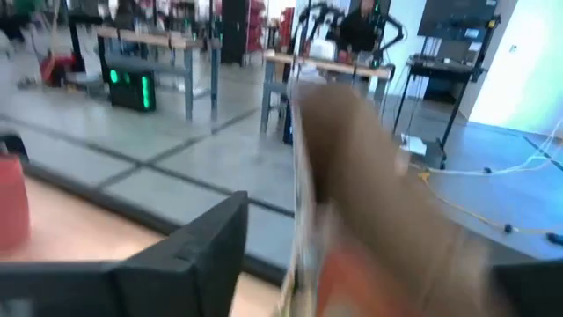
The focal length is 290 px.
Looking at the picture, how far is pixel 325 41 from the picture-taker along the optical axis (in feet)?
8.918

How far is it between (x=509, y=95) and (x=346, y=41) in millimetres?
2774

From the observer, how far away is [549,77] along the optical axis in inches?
148.13

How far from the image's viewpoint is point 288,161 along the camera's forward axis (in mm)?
2644

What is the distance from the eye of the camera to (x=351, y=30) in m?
2.916

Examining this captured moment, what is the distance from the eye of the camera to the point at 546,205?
2.458 m

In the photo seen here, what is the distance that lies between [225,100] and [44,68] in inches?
97.92

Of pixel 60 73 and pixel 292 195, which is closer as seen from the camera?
pixel 292 195

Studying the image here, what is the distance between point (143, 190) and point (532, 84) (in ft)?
16.141

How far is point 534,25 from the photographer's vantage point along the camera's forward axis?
3644 millimetres

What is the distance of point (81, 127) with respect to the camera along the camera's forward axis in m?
2.889

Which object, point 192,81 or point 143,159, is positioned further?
point 192,81

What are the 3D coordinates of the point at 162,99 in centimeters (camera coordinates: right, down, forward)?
(-159.3, -78.5, 387.1)

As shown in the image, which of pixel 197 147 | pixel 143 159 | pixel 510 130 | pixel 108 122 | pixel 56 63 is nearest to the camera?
pixel 143 159

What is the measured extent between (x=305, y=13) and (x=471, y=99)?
297.1cm

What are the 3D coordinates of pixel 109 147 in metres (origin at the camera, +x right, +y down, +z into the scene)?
(-1.529, -0.092, 2.554)

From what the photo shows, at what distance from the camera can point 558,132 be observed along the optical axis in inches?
153.92

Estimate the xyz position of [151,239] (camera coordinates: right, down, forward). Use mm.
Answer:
(-182, 116, 406)

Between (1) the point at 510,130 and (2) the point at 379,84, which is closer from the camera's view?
(2) the point at 379,84

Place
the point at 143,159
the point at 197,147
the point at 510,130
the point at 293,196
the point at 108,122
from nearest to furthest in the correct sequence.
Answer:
the point at 293,196 < the point at 143,159 < the point at 197,147 < the point at 108,122 < the point at 510,130

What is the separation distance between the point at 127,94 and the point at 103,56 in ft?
1.809

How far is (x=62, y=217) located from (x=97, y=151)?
240.5 centimetres

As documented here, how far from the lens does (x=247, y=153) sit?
2717 millimetres
